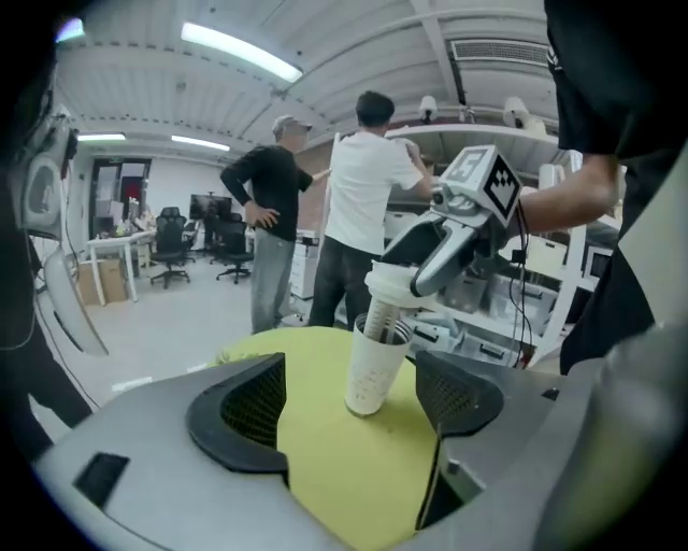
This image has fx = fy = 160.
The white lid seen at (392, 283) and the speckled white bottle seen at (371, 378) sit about fourteen centimetres from each other.
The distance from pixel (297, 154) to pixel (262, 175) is two hundred eighty centimetres.
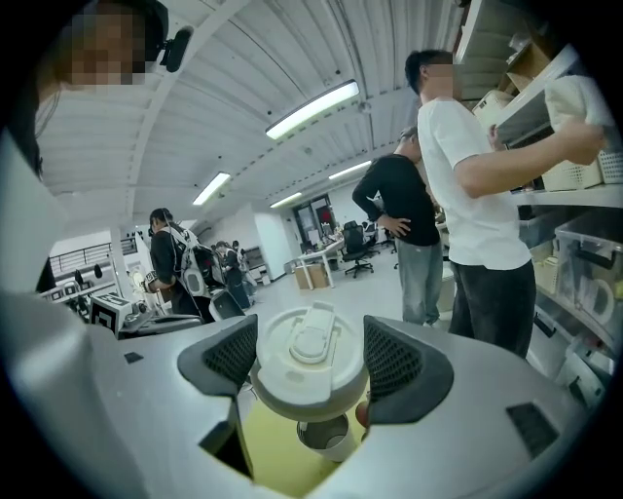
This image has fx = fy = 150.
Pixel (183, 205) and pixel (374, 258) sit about five hundred twenty-nine centimetres from each other.
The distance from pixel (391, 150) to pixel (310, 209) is three hundred twenty-five centimetres.
